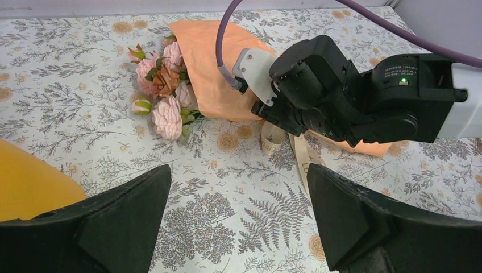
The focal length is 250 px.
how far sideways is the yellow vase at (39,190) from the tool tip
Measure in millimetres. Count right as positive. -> -202
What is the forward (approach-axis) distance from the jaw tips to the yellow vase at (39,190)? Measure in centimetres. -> 3.5
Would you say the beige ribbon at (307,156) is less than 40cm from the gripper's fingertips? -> Yep
